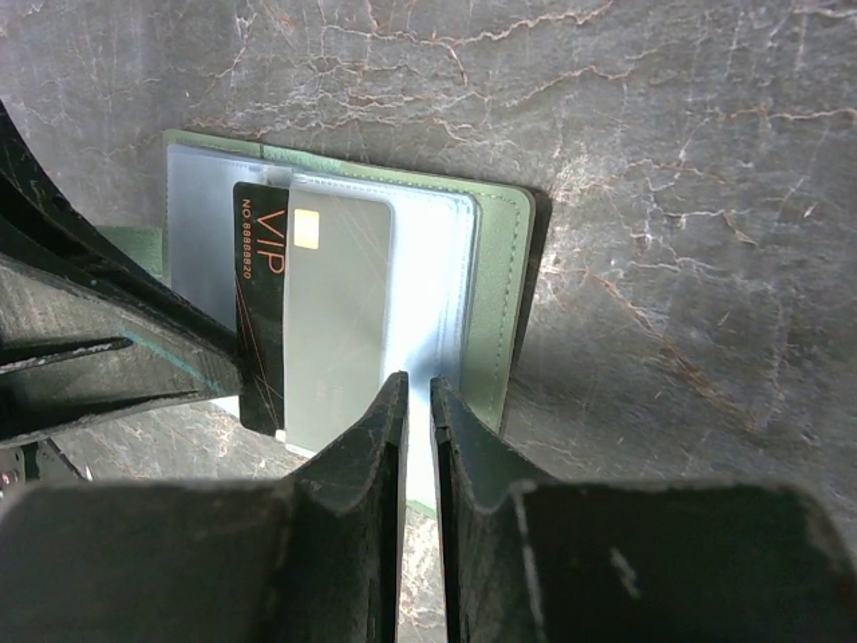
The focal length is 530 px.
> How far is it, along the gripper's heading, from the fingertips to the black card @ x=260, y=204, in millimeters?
approx. 45 millimeters
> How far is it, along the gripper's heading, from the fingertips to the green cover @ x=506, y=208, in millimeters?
approx. 24 millimeters
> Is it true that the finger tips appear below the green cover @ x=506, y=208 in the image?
yes
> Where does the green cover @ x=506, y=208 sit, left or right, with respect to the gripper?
right
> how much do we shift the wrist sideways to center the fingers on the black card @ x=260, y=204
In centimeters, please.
4.7 centimeters to the left
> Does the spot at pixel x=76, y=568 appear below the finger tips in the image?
yes
